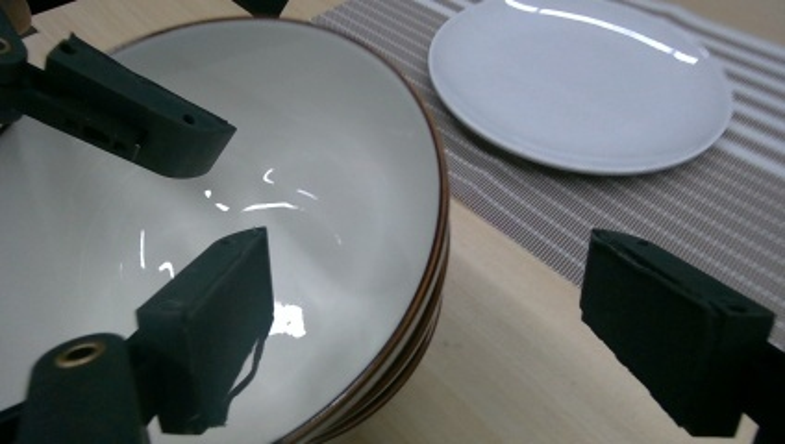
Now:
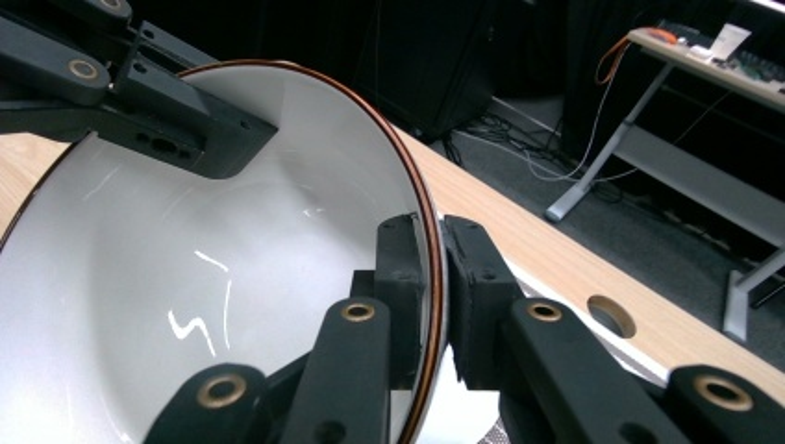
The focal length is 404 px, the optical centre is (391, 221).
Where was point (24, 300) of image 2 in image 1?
out of view
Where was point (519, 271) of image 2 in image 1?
[728, 30]
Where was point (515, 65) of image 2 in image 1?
out of view
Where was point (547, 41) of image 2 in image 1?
out of view
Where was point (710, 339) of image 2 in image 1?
out of view
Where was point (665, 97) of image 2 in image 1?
out of view
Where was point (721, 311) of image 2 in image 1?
out of view
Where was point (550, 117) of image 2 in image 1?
out of view
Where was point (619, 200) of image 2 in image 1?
out of view
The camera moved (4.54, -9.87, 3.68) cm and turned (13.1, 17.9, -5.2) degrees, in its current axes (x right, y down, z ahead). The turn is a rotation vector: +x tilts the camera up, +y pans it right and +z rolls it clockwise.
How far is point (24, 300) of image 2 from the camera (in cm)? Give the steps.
Match in image 1: out of view, so can't triangulate
Depth by eye ~ 10.8 cm
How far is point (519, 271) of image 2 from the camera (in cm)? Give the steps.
Match in image 1: (728, 30)
Lens distortion: small
With the camera's turn undone = (728, 30) rotated by (-13.1, -17.9, 5.2) degrees = (549, 175)
Disparity in y = 175 - 271 = -96 px
Pixels from centre = 175 - 221 = -46 px
Depth = (focal length * move down - pixels from centre * move ahead) / disparity = (404 * (-9.87) - (-46) * 3.68) / (-96) = (-3987.48 - (-169.28)) / (-96) = -3818.2 / (-96) = 39.8 cm
